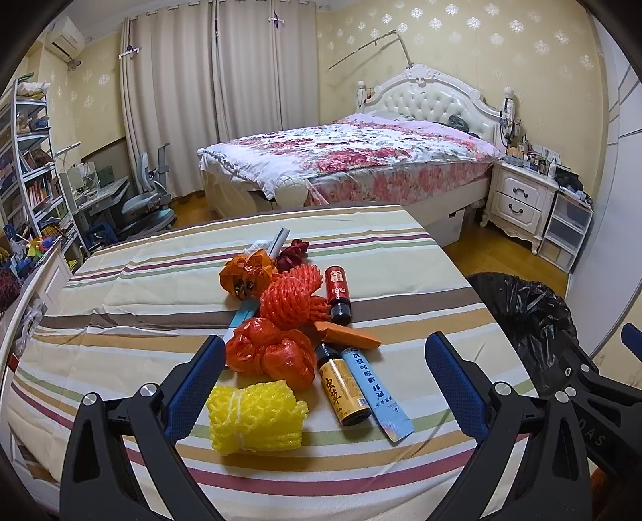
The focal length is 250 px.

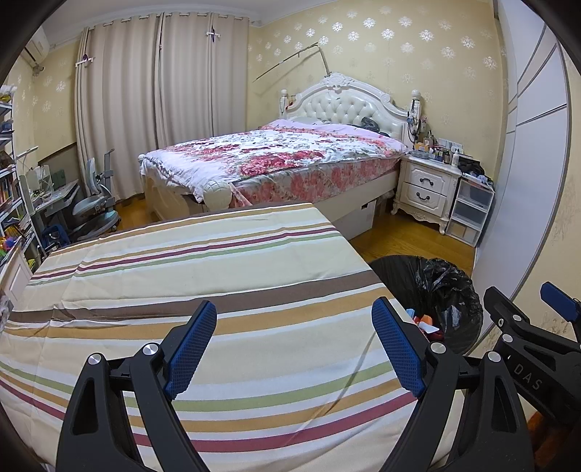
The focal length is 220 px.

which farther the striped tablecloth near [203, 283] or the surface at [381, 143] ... surface at [381, 143]
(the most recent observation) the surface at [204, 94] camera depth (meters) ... 2.332
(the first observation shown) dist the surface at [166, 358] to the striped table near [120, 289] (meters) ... 0.201
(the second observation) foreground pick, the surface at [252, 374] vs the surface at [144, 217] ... surface at [252, 374]
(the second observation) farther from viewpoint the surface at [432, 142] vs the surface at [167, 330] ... surface at [432, 142]
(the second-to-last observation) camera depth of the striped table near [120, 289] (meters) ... 0.300
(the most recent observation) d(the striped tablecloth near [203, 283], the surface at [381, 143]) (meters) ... 1.600
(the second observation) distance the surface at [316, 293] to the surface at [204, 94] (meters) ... 3.169
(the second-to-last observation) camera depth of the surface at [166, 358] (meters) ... 0.207
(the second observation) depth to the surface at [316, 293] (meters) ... 0.271
